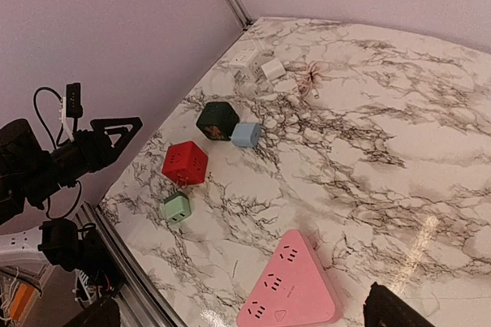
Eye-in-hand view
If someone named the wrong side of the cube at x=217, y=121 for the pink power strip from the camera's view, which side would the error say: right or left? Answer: left
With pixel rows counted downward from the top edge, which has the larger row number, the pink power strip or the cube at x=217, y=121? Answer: the pink power strip
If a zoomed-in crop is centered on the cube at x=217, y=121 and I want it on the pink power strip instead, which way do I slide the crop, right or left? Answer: right
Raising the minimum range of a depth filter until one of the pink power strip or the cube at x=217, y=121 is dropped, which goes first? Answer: the pink power strip
